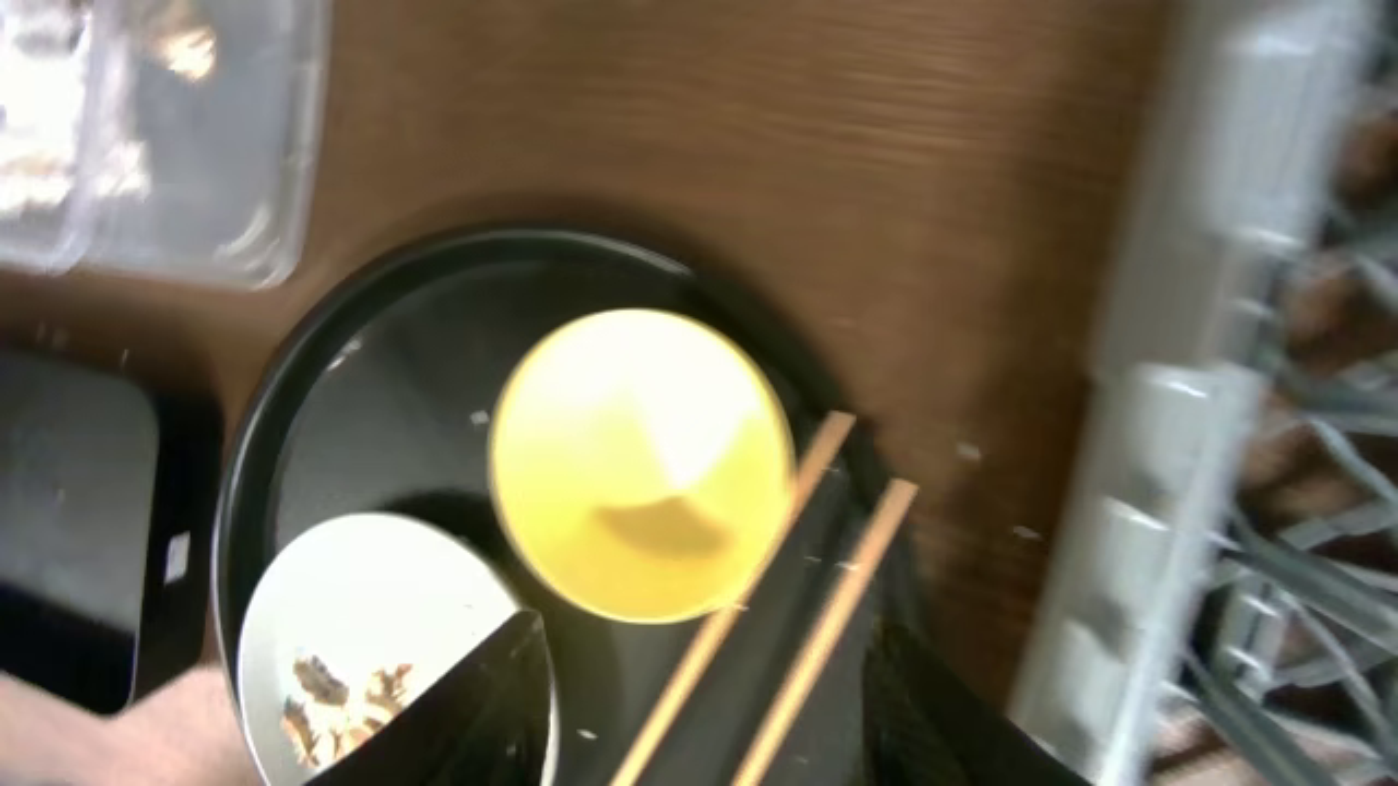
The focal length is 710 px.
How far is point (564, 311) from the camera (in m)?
0.335
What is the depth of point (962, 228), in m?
0.286
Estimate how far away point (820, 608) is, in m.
0.300
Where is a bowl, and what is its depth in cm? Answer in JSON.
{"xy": [643, 459], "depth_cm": 31.2}
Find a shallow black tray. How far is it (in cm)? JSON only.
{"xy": [361, 435], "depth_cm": 37.3}
